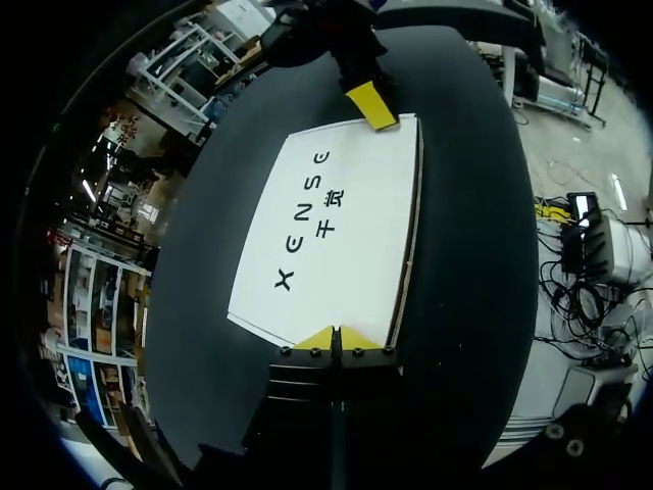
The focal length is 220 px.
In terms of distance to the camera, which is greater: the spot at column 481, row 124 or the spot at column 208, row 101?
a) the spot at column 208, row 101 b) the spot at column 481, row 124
a
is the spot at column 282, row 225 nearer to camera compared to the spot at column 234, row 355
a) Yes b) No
a
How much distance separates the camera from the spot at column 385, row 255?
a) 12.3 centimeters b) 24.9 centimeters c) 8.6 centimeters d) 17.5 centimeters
a
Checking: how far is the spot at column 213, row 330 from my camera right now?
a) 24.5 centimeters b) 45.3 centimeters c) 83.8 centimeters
a
